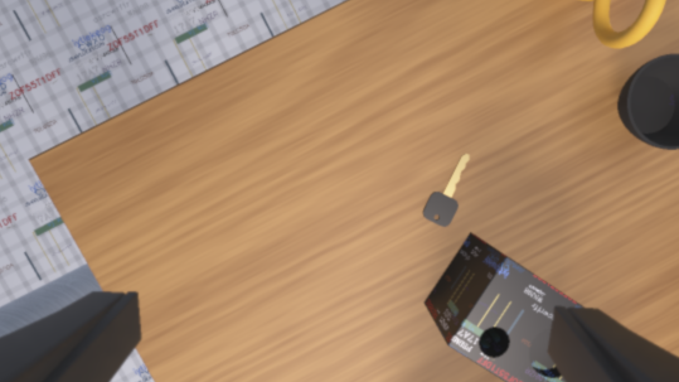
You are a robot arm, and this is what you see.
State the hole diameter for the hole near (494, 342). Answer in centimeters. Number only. 1.8
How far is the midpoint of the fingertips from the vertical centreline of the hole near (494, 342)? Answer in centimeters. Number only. 12.1
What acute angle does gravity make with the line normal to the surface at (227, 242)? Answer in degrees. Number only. 0
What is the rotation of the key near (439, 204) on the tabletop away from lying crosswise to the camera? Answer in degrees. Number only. 64
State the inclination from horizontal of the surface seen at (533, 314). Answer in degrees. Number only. 0
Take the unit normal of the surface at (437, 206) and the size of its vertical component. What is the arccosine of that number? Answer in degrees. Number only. 0
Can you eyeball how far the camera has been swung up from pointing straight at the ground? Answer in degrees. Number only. 6
